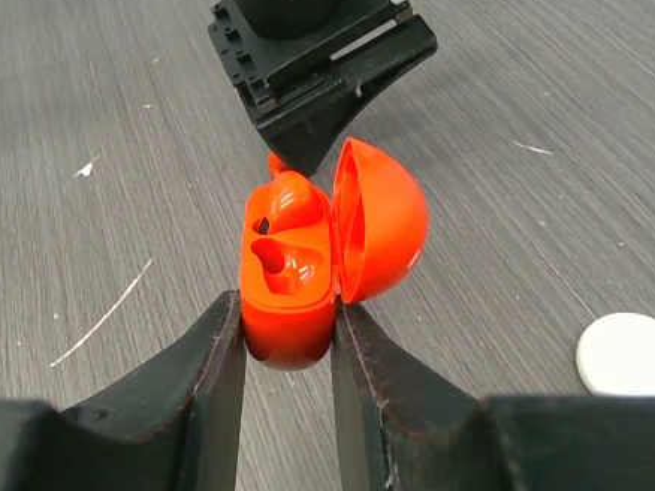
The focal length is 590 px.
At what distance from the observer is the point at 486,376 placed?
28.4cm

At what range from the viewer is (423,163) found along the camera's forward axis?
1.213 ft

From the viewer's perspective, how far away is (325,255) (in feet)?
0.425

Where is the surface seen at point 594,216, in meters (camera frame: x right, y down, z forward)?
(0.151, -0.017, 0.338)

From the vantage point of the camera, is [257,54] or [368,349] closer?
[368,349]

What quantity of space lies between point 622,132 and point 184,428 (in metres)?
0.380

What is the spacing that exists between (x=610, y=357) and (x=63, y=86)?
1.349 feet

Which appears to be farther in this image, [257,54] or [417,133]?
[417,133]

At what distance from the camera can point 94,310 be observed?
0.316m

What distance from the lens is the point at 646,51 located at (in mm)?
424

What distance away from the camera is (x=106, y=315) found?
0.314m

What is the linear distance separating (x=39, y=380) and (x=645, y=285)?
1.031 feet

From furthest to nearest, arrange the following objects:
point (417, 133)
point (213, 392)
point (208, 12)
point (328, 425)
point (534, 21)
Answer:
point (208, 12) > point (534, 21) > point (417, 133) > point (328, 425) > point (213, 392)

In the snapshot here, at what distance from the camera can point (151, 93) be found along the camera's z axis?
0.429 meters

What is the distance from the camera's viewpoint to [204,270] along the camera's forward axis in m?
0.329

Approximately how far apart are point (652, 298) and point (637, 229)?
45 millimetres

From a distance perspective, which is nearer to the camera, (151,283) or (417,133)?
(151,283)

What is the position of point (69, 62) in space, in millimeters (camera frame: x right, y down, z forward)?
(-209, -148, 460)

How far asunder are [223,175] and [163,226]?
2.04 inches

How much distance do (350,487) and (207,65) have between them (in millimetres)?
406

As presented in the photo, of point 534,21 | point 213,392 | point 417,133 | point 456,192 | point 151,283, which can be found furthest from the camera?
point 534,21

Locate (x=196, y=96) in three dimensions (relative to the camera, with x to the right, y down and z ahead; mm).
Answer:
(-96, -109, 424)

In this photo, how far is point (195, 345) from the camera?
0.105 metres
